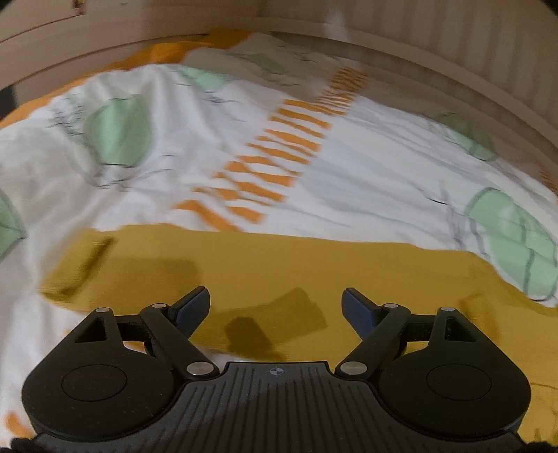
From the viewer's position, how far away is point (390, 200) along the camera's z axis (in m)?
0.31

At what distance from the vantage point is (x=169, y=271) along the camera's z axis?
0.609 feet

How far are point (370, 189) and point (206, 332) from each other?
261mm

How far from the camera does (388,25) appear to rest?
26.65 inches

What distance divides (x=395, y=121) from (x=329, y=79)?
0.26 metres

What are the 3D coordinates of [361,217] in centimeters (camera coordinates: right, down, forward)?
(8.9, -1.6, 25.9)

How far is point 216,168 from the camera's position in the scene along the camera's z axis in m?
0.32

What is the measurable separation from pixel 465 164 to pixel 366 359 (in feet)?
1.89

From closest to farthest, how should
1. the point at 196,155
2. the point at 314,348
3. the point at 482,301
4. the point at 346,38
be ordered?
the point at 314,348
the point at 482,301
the point at 196,155
the point at 346,38

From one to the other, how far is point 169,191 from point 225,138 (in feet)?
0.46

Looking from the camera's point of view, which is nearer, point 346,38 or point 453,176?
point 453,176

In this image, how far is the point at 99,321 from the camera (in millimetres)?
79

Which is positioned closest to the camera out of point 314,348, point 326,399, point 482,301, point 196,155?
point 326,399

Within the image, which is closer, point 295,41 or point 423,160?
point 423,160

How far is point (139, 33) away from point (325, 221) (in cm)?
69.0

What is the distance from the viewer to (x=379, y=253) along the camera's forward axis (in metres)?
0.23

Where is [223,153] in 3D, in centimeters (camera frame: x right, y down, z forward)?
(-7.1, -10.8, 33.8)

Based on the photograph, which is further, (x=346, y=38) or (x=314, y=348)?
(x=346, y=38)

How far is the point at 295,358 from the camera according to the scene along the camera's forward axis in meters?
0.16

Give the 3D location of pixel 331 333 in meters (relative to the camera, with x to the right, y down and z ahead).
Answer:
(0.039, 0.071, 0.171)

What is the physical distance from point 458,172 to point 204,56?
1.900 feet

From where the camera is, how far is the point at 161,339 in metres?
0.07

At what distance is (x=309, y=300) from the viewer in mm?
188
